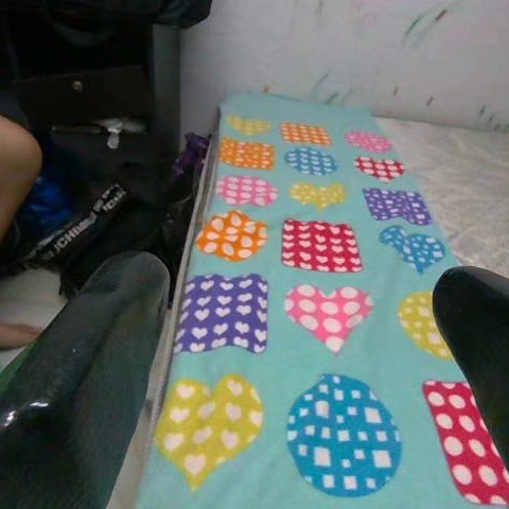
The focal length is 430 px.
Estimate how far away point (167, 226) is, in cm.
104.5
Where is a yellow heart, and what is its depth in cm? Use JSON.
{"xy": [204, 429], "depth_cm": 44.2}
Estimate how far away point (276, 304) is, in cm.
61.5
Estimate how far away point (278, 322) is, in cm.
58.7
